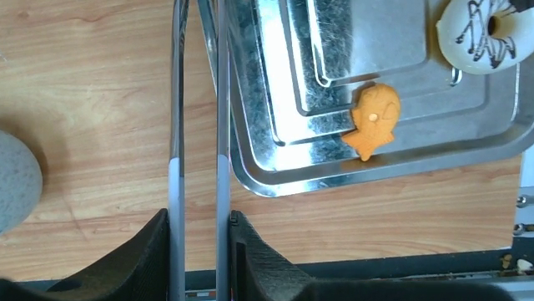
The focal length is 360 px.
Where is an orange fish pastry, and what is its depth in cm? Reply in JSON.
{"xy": [375, 113], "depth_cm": 28.8}
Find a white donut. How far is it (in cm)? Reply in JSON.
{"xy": [479, 52], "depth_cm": 25.4}
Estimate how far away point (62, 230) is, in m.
0.368
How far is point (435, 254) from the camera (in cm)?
36.0
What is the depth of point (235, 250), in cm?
10.2
